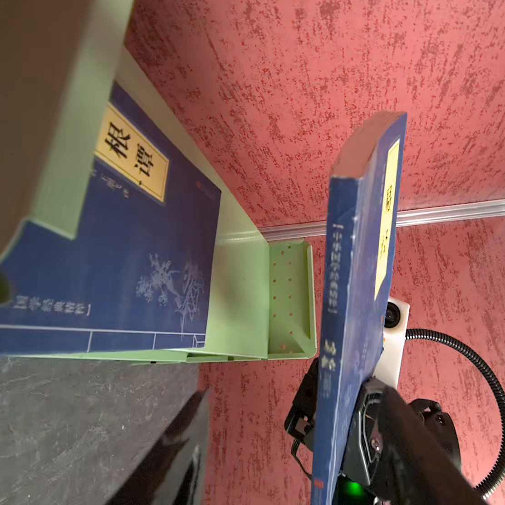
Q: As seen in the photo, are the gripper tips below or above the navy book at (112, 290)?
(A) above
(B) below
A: (B)
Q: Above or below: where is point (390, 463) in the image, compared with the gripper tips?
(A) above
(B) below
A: (B)
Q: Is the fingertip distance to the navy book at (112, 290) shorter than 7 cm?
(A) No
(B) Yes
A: (A)
